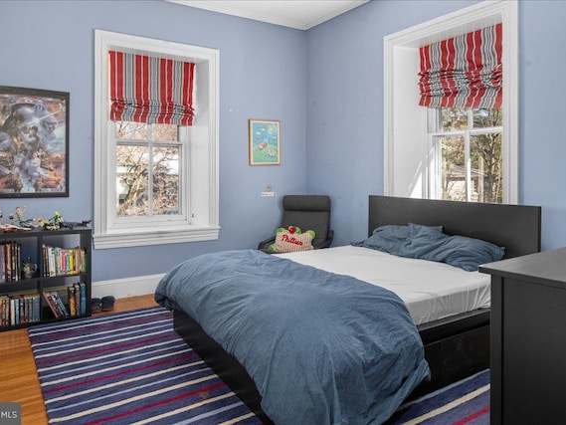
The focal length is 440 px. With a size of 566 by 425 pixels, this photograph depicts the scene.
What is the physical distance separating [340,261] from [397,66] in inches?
79.8

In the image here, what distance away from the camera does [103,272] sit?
4013 millimetres

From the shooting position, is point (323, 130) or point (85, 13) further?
point (323, 130)

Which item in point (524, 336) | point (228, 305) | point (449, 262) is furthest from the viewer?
point (449, 262)

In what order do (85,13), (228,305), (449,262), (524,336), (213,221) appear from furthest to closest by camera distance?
(213,221), (85,13), (449,262), (228,305), (524,336)

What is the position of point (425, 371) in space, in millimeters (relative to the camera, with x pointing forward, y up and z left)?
(2039, -732, -654)

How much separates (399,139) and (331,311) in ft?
8.62

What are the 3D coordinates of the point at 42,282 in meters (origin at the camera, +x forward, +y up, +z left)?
(3.39, -0.55, 1.89)

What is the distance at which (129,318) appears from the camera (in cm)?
352

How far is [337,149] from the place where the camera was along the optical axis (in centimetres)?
477

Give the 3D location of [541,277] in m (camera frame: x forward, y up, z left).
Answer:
(1.10, -0.16, -0.64)

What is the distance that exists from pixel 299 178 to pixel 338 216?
2.40 feet

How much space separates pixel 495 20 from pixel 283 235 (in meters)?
2.62

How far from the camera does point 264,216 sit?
498cm

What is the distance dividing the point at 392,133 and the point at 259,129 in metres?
1.49

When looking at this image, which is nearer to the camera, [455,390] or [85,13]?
[455,390]

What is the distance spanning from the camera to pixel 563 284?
1056 mm

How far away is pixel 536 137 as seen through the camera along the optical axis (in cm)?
308

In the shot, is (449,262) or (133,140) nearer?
(449,262)

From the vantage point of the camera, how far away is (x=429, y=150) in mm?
4233

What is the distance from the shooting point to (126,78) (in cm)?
418

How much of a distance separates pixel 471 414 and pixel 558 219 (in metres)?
1.59

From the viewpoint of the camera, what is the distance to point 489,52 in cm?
350
